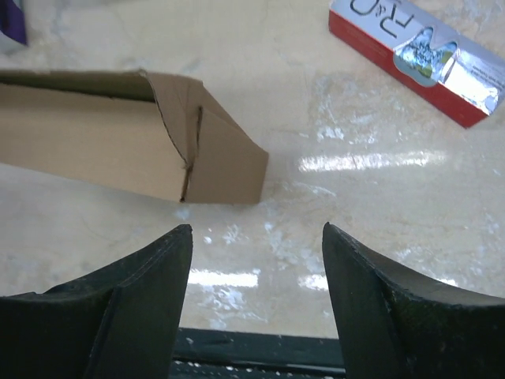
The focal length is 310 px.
Prompt: how far sideways is the paper box at column 458, row 75 from the tool tip
Response: 7.2in to the right

Prompt: how far ahead of the gripper tips is the paper box at column 458, row 75 along its axis
Response: 7.1in

